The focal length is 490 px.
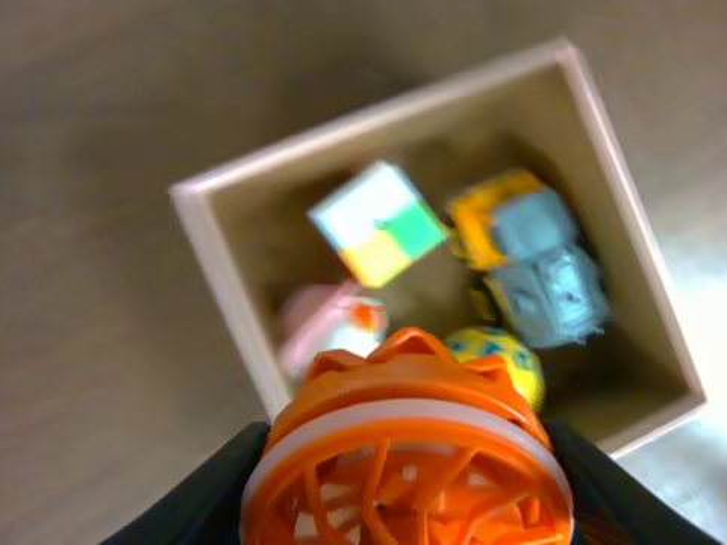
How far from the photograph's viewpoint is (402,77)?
0.319 metres

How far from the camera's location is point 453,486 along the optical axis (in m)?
0.076

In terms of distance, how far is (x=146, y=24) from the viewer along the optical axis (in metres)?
0.312

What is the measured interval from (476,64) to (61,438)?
34.6 cm

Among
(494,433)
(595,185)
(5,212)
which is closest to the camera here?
(494,433)

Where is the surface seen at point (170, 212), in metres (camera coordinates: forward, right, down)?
(0.311, -0.116, -0.036)

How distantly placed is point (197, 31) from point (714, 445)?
0.448 meters

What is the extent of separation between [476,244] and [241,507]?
216mm

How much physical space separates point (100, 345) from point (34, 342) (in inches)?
1.44

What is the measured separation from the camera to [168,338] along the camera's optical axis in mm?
310

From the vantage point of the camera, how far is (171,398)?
310 mm

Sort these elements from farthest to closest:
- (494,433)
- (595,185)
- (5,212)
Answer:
(5,212)
(595,185)
(494,433)

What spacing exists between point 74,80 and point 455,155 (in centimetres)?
23.4

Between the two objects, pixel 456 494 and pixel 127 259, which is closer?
pixel 456 494

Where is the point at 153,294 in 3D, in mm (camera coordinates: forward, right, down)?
(310, -125, 13)

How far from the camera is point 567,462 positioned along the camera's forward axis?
7.4 centimetres

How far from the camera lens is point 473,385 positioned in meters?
0.078

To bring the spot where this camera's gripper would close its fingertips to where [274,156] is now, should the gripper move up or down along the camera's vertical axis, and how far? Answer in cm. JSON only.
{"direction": "up", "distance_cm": 8.9}

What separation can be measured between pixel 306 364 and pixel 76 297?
153mm

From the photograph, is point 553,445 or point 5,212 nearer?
point 553,445

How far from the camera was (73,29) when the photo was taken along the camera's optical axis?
31.0 cm

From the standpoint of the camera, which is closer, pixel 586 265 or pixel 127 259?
pixel 586 265

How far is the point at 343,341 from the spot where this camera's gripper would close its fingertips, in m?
0.170

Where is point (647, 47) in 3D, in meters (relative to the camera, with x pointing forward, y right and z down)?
(0.327, 0.201, -0.160)

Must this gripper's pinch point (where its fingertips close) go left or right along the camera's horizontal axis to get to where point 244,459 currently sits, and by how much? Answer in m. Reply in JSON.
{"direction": "left", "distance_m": 0.027}

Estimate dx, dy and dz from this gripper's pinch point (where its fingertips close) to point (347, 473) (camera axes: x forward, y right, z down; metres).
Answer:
(-0.018, -0.011, -0.003)

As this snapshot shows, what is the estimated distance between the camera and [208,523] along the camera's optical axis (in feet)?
0.218
